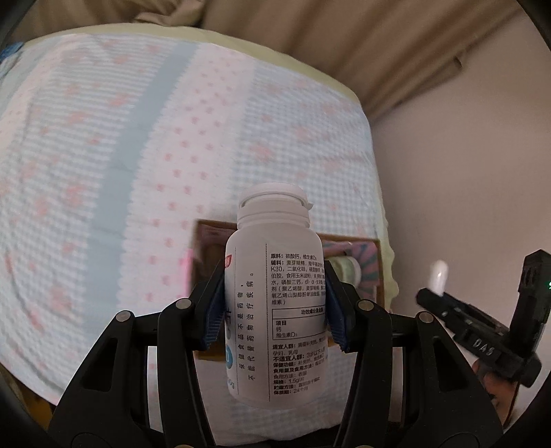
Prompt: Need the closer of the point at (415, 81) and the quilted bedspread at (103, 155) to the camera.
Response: the quilted bedspread at (103, 155)

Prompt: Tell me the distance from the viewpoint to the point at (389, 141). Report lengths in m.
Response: 0.721 m

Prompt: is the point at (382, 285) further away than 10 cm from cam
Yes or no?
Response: yes

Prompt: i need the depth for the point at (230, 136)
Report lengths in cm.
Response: 40.6 cm

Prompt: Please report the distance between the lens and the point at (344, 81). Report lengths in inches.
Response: 28.4 in

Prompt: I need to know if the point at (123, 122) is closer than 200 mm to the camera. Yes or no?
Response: no

